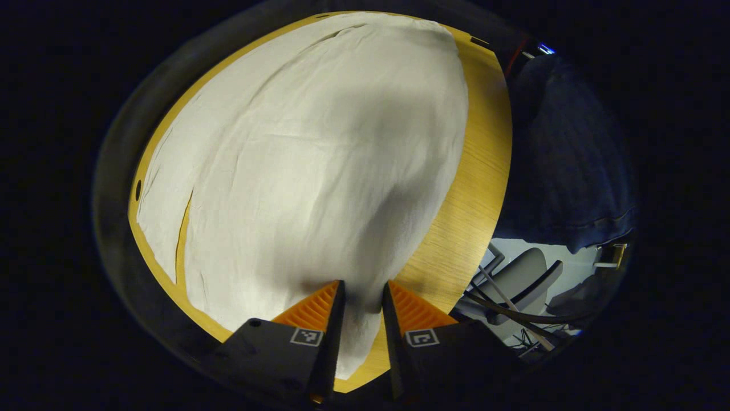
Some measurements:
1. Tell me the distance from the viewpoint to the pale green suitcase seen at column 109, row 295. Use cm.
I can't tell, because I don't see any pale green suitcase.
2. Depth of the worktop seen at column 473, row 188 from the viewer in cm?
13.4 cm or so.
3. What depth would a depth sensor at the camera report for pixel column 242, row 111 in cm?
Around 14.1 cm.
